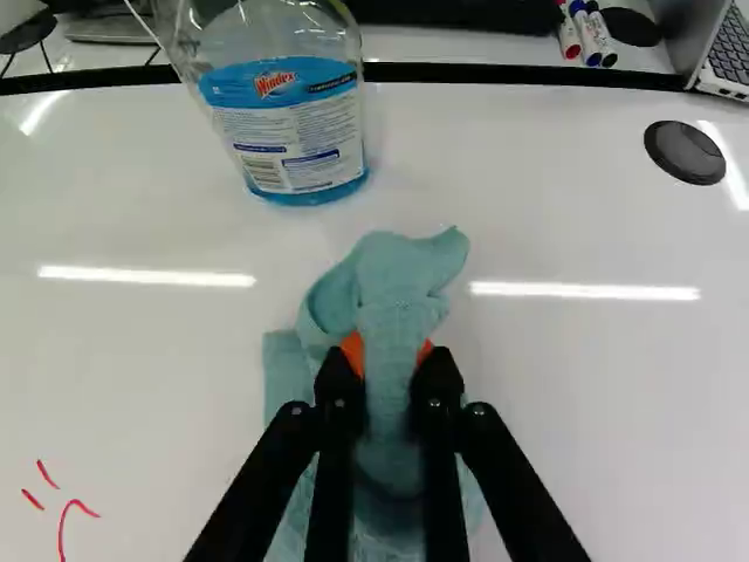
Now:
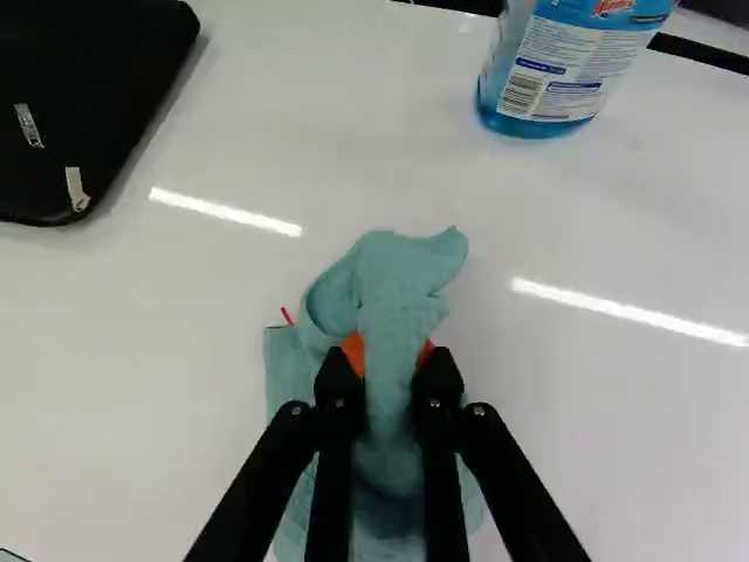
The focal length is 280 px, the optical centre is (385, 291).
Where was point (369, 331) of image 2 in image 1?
moved
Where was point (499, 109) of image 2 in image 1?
[262, 188]
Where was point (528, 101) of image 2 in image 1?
[279, 178]
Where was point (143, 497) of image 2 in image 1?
out of view
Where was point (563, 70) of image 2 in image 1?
[283, 149]
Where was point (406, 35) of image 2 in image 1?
[189, 119]
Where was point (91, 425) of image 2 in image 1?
out of view
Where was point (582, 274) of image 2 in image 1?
hidden
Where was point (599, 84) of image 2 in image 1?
[337, 151]
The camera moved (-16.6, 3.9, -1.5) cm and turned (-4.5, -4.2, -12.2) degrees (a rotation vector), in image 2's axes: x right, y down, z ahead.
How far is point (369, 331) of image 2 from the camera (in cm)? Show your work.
Match in image 1: it moved, so can't triangulate
Depth ≈ 13.4 cm
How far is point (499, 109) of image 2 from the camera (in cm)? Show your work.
Match in image 1: (262, 188)
Lens distortion: small
Without the rotation = (262, 188) rotated by (4.5, 4.2, 12.2) degrees = (309, 143)
Shift in x = 309 - 499 = -190 px
Pixels from centre = 309 - 385 = -76 px
Depth = (focal length * move right - pixels from centre * move ahead) / shift = (280 * (-16.6) - (-76) * (-1.5)) / (-190) = (-4648 - 114) / (-190) = -4762 / (-190) = 25.1 cm
